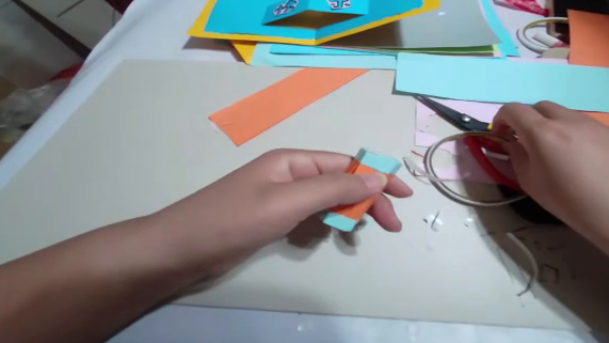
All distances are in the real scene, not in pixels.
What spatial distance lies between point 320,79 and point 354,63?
4.9cm

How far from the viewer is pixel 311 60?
13.48 inches

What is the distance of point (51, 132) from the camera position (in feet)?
1.071

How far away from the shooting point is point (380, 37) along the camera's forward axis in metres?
0.350

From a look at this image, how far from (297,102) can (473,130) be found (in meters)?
0.171

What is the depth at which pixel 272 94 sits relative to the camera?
1.067 ft

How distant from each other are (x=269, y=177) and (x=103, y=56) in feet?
1.180

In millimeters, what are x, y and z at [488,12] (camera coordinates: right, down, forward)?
(247, -277, 372)

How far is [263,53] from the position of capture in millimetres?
355

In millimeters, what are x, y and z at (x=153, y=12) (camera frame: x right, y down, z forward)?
(-221, -301, 448)

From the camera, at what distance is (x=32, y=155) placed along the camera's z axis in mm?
317

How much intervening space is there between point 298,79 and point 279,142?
0.320 feet

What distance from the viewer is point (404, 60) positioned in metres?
0.335

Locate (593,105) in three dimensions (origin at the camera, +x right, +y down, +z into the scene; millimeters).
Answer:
(279, -80, 283)

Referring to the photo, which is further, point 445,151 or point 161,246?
point 445,151

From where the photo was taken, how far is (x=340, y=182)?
16.8cm

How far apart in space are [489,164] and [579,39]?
10.36 inches

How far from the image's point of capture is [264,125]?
309 millimetres

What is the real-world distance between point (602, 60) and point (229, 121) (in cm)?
40.9
